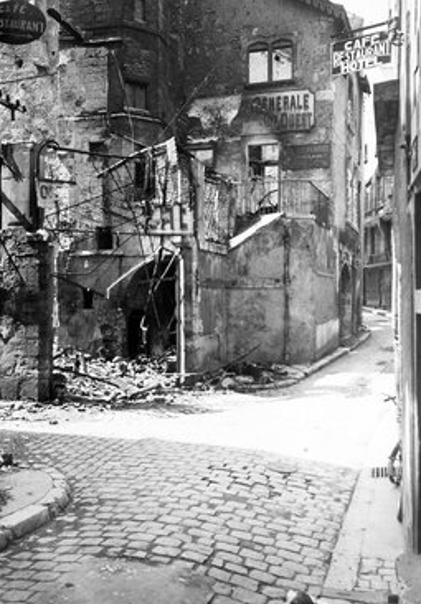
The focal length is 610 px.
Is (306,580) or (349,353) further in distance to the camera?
(349,353)

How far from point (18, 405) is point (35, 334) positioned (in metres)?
1.48

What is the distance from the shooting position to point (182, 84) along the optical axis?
1077 inches

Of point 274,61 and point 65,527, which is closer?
point 65,527

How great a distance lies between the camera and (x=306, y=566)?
5.50m

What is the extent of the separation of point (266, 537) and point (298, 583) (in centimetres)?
90

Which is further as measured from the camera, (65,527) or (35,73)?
(35,73)

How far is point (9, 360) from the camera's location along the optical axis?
42.7 ft

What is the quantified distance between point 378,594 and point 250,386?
10601mm

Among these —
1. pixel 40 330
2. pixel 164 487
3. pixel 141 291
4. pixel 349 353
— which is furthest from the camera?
pixel 349 353

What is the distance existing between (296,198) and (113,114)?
8.43 meters

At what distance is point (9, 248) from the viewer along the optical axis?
12.7 meters

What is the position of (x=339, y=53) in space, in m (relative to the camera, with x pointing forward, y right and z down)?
(10.94, 2.35, -4.54)

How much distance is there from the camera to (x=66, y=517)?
6388 mm

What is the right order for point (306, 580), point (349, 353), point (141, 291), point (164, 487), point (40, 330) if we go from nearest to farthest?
point (306, 580) < point (164, 487) < point (40, 330) < point (141, 291) < point (349, 353)

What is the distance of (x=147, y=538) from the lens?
5748 millimetres

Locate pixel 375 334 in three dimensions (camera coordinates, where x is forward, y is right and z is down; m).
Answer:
(31.84, 8.28, 1.54)

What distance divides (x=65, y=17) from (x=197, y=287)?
1618 centimetres

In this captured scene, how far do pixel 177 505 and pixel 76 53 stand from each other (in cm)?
2207

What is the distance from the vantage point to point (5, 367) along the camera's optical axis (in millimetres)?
13028

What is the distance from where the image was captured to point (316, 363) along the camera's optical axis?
63.3 feet

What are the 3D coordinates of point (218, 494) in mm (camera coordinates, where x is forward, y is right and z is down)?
(7181, 78, 2152)

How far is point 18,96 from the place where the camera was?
85.7 ft
